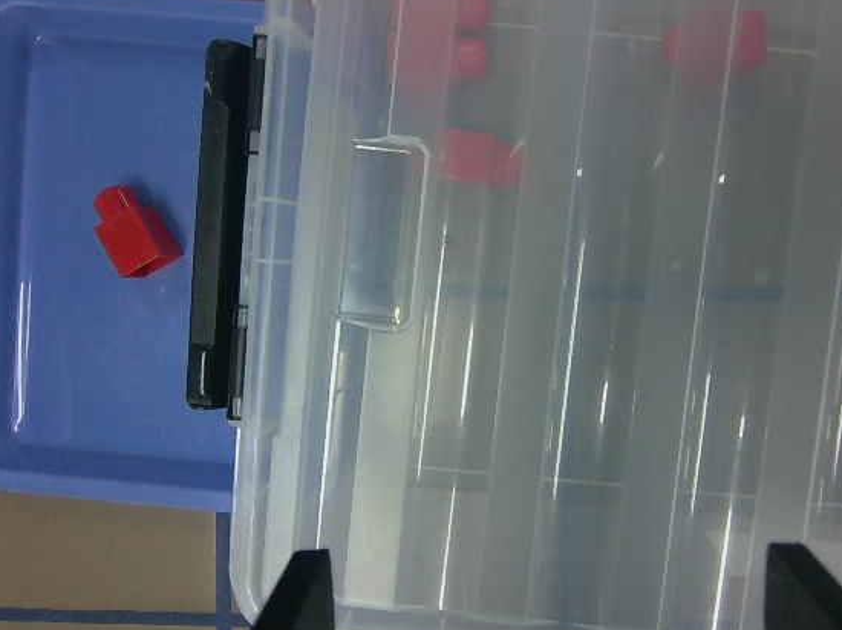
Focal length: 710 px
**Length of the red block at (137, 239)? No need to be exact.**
60 millimetres

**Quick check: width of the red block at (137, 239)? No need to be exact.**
39 millimetres

